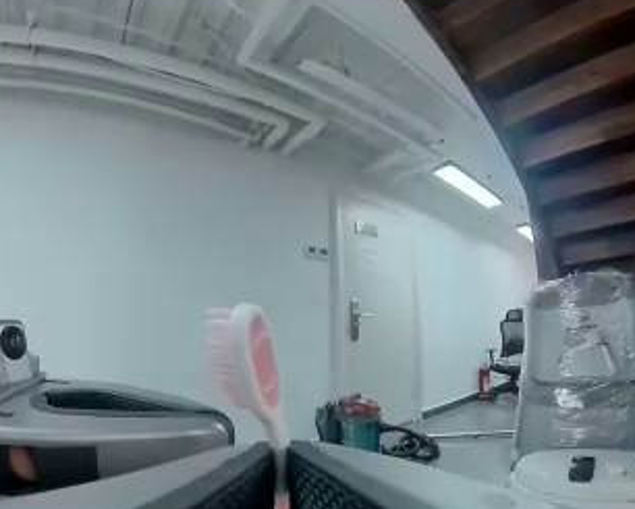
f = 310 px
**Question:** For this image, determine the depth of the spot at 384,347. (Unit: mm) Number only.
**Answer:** 2719

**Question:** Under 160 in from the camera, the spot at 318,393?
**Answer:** Yes

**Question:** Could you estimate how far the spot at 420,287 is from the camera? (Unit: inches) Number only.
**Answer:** 125.8

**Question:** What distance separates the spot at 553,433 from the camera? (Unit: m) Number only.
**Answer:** 1.022

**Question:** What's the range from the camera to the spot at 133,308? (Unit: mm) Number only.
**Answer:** 1567

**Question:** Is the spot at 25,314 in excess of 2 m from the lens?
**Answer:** No

